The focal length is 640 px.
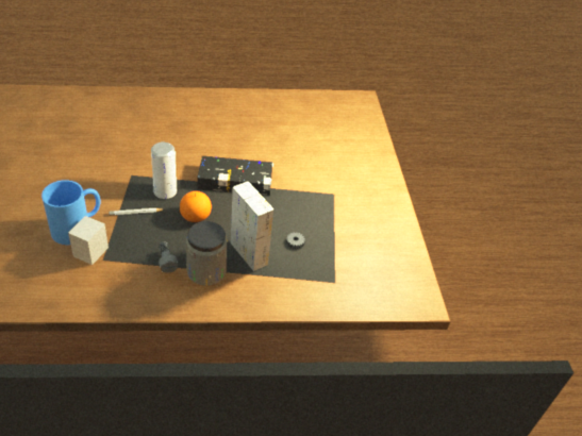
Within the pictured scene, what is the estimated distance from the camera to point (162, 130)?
169.1 centimetres

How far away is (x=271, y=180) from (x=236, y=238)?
0.841 ft

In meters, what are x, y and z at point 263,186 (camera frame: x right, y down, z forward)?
(-0.066, -0.074, 1.520)

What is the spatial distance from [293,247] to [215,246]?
22.8 centimetres

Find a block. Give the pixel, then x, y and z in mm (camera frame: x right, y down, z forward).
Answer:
[88,239], at (-413, 44, 1288)

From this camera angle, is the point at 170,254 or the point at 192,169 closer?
the point at 170,254

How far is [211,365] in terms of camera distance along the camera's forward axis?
0.855 meters

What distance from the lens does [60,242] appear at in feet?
4.484

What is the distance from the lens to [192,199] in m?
1.415

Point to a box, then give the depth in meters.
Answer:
(234,174), 1.526 meters

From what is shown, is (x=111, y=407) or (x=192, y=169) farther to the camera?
(x=192, y=169)

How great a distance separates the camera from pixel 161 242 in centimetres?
136.2

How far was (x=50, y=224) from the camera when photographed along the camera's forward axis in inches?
52.77

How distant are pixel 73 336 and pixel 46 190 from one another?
0.786 m

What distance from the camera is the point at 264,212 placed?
126.0 cm

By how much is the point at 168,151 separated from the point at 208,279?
31.3cm

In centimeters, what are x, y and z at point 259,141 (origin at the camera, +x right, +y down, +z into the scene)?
(-8.5, -20.0, 169.1)

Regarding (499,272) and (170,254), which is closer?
(170,254)

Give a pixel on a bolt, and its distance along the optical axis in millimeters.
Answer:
(167,258), 1318 millimeters

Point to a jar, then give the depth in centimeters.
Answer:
(206, 253), 125.5 centimeters

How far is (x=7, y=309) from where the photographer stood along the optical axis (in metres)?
1.231
